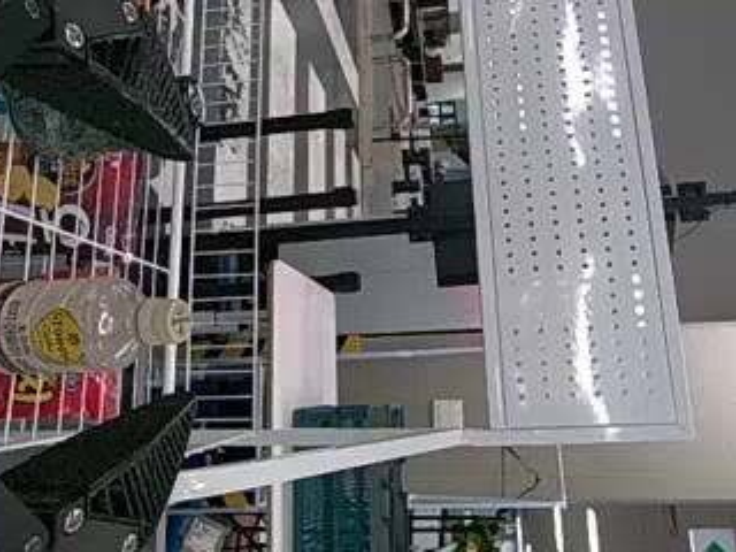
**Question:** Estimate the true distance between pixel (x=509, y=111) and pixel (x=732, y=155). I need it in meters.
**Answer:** 2.538

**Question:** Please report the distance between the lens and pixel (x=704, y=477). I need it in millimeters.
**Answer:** 1817

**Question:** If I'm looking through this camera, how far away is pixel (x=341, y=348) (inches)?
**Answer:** 86.3

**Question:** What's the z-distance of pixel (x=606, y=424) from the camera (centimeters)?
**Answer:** 44.3

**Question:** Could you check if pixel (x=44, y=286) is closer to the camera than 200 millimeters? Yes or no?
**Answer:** no

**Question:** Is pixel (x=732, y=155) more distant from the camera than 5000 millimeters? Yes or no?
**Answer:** no

